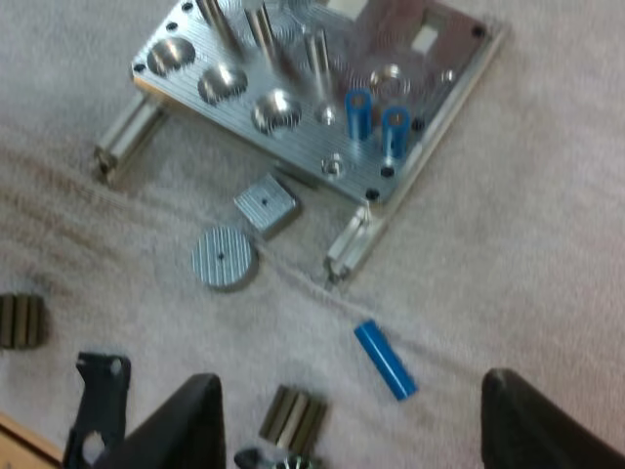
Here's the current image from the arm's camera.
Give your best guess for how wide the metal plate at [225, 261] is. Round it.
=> 5 centimeters.
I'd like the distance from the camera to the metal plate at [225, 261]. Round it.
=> 47 centimeters.
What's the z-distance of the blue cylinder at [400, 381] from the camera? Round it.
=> 45 centimeters.
